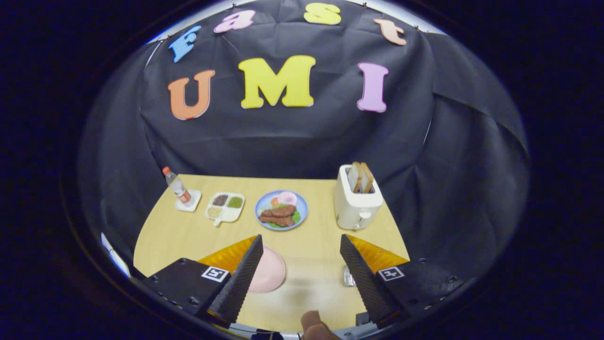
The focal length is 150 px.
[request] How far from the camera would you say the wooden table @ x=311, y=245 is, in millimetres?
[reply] 460 millimetres
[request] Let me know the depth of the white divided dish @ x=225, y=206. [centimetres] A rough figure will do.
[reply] 55 centimetres
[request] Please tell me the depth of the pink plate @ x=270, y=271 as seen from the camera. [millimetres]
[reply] 355 millimetres
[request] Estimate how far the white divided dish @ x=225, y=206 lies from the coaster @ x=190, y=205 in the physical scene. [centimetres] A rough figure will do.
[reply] 19 centimetres
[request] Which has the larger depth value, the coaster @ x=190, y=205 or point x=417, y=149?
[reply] Point x=417, y=149
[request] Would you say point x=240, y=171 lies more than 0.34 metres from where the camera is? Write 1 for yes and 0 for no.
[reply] 1
